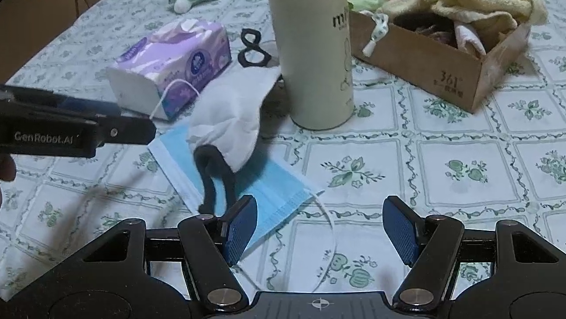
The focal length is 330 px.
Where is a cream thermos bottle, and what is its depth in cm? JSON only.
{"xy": [309, 26], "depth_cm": 25.0}
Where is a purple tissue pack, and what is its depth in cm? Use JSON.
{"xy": [172, 65], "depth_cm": 32.4}
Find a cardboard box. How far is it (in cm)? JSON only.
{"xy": [443, 70], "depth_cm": 31.1}
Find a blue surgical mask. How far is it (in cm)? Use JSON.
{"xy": [273, 193], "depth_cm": 25.6}
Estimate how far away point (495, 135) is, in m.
0.284
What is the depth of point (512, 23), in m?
0.311
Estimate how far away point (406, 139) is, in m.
0.290
